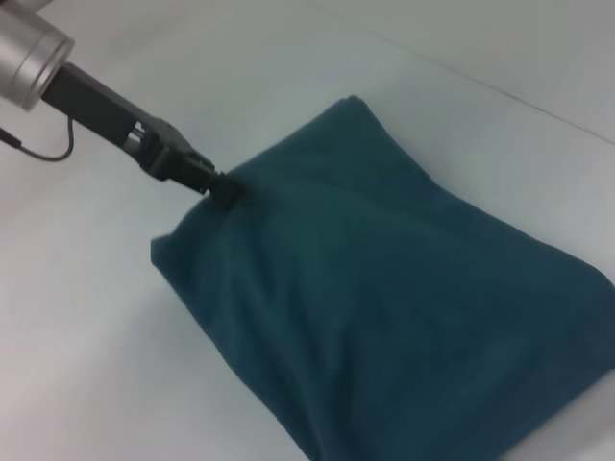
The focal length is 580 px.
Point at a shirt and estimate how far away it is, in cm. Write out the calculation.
Pixel: (403, 308)
Edges: (265, 405), (487, 214)
Size in the image = sqrt((487 - 265)^2 + (405 - 214)^2) = 293 px
True size: about 21.2 cm
Distance from the camera = focal length * true size / size in the image = 580 * 21.2 / 293 = 42.0 cm
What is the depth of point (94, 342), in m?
0.452
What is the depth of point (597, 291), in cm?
38.0
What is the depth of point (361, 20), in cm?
61.6
